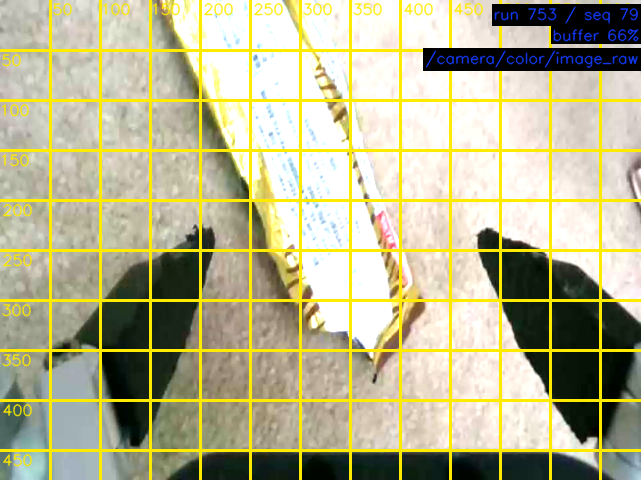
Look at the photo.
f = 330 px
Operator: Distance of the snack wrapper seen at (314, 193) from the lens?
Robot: 0.128 m.
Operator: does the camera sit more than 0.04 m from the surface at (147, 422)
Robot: Yes.
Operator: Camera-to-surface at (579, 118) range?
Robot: 0.277 m.
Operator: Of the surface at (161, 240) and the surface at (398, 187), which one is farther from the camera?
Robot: The surface at (398, 187).
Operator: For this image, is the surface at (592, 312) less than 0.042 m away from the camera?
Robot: No.
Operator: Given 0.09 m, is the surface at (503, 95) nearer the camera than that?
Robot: No.
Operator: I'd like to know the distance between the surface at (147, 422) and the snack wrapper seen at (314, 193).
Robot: 0.079 m.
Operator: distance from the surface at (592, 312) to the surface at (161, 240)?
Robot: 0.128 m.
